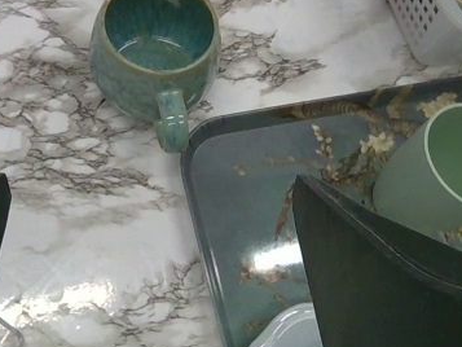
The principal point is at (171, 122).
What would the camera-frame (x right, y down, z forward) coordinates of the dark teal mug be, in mm, if you shifted the origin to the gripper's fingertips?
-8, -94, 311

